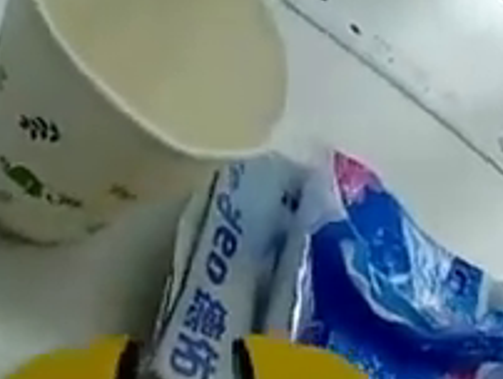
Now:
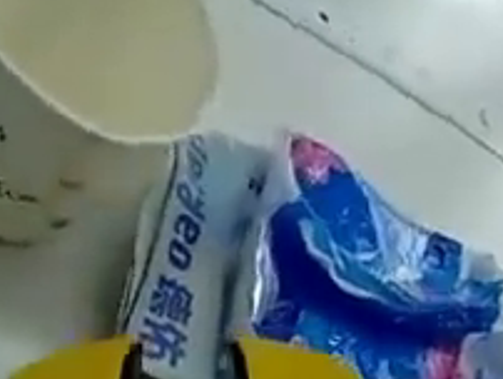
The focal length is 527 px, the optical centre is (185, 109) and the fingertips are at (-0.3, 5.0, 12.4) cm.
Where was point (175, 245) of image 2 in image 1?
[213, 258]
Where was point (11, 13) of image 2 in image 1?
[74, 0]
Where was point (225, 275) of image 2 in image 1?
[257, 290]
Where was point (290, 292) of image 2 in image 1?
[322, 313]
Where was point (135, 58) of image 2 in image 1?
[192, 60]
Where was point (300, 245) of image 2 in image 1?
[340, 266]
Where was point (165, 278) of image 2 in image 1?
[201, 291]
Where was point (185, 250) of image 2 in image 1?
[222, 263]
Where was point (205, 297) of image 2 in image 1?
[238, 313]
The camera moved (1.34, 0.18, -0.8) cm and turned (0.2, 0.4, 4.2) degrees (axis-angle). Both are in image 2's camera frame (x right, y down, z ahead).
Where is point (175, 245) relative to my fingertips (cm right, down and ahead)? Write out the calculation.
Match in image 1: (213, 258)
Lens distortion: small
Corrected for the turn = (213, 258) rotated by (-0.2, -0.4, -4.2) degrees = (220, 258)
Parallax in x = 220 - 175 = 45 px
Pixels from centre = 220 - 185 = 35 px
Depth = (focal length * move right - pixels from centre * move ahead) / parallax = (527 * 1.34 - 35 * (-0.8)) / 45 = (706.18 - (-28)) / 45 = 734.18 / 45 = 16.3 cm
Right of the camera = (x - centre x) * depth / focal length = (175 - 185) * 16.3 / 527 = -0.3 cm
Down from the camera = (y - centre y) * depth / focal length = (245 - 109) * 16.3 / 527 = 4.2 cm
Offset = (right, down, depth) - fingertips = (-0.3, 4.2, 16.3) - (-0.3, 5.0, 12.4) = (0.0, -0.8, 3.9) cm
Between the fingers? no
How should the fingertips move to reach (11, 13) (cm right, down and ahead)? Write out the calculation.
Match in image 1: (74, 0)
Lens distortion: too large to triangulate
Estimated depth ≈ 14.4 cm
Right of the camera ≈ -5.0 cm
Down from the camera ≈ -2.8 cm
Offset = (right, down, depth) - fingertips = (-5.0, -2.8, 14.4) - (-0.3, 5.0, 12.4) = (-4.7, -7.8, 2.0) cm
Between the fingers? no
